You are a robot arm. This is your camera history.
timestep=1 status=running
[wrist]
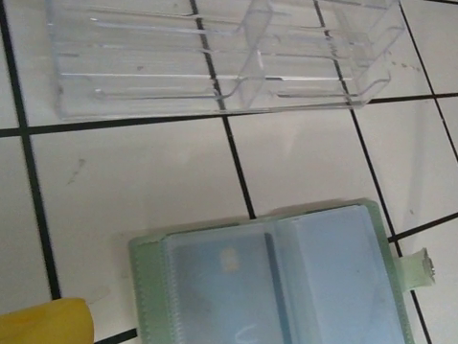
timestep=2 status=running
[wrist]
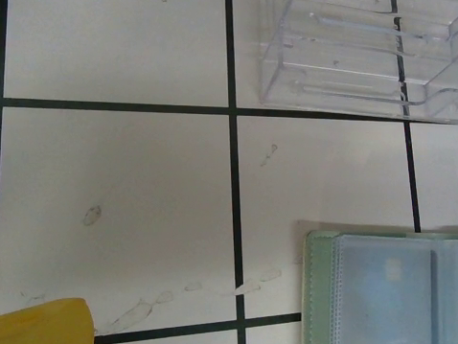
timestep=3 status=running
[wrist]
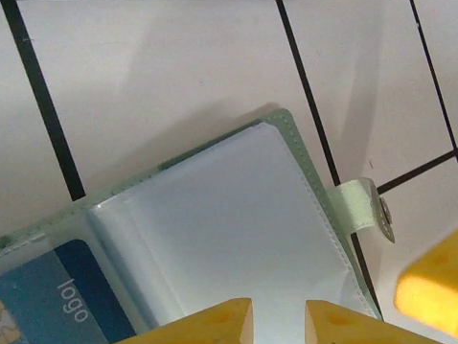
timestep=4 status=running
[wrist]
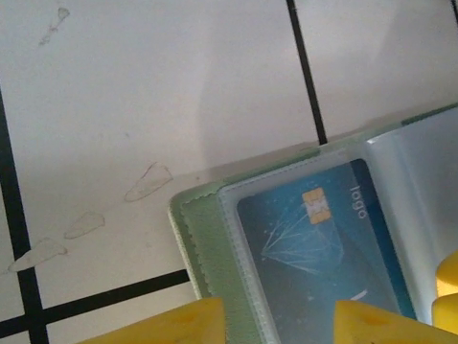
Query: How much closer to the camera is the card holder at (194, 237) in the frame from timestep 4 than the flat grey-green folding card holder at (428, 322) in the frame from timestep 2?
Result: 3.0 in
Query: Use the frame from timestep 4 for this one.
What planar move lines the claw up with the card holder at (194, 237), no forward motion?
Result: left by 1.0 in, then up by 0.3 in
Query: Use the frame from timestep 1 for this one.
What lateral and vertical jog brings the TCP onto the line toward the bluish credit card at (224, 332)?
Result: left by 1.0 in, then down by 2.9 in
